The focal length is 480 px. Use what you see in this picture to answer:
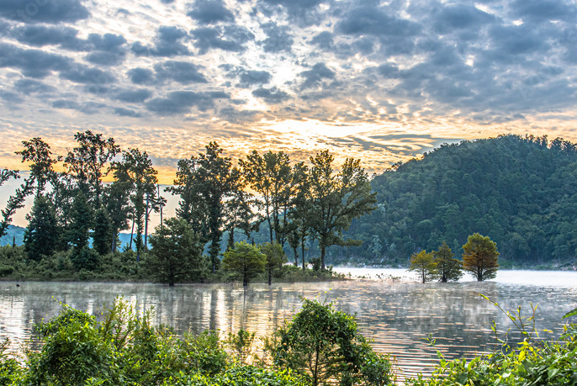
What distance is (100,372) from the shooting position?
581 centimetres

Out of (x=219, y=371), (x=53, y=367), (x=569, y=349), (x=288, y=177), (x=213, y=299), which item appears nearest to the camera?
(x=569, y=349)

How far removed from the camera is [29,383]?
5.84 meters

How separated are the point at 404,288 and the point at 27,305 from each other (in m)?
28.5

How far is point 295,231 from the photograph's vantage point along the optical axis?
63.2 m

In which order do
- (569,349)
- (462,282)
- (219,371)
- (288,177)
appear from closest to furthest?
(569,349) < (219,371) < (462,282) < (288,177)

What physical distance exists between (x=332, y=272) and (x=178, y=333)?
45302 mm

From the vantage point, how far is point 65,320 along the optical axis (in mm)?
6907

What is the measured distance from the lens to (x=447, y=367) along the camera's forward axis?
12.4ft

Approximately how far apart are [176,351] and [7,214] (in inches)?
2445

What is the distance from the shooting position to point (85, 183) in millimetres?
64706

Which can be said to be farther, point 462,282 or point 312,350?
point 462,282

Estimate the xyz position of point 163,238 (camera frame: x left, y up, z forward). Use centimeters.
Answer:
(1071, -401, 4257)

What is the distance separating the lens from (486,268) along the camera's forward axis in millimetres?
50168

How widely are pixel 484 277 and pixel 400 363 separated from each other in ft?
145

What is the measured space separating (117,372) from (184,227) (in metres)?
38.2

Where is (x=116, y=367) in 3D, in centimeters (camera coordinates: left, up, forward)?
(213, -218, 612)

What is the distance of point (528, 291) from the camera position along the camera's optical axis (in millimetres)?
37710

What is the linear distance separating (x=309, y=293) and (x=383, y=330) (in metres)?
19.6

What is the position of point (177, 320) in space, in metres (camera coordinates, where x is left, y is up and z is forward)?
(4.80, -5.60, 21.17)

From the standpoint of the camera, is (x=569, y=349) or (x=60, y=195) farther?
(x=60, y=195)

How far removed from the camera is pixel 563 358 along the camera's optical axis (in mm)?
2385

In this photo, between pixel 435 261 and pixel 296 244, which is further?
pixel 296 244
